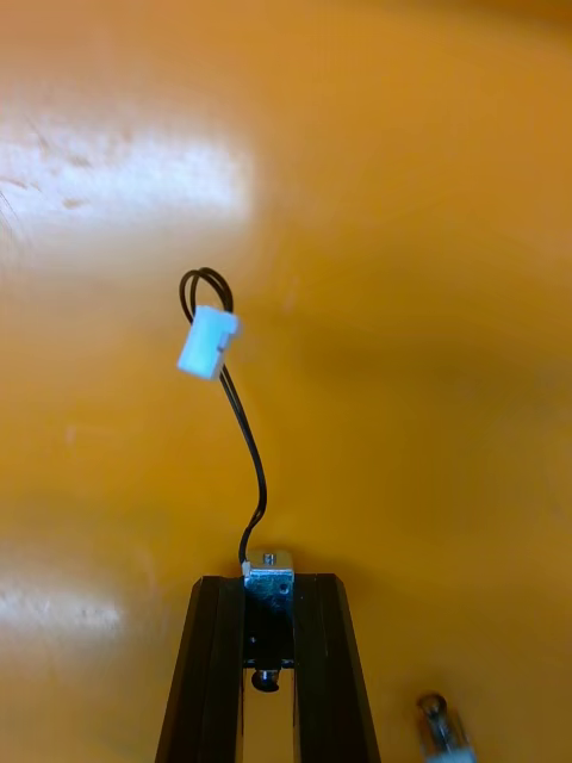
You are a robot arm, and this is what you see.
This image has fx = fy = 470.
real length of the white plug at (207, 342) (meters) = 0.014
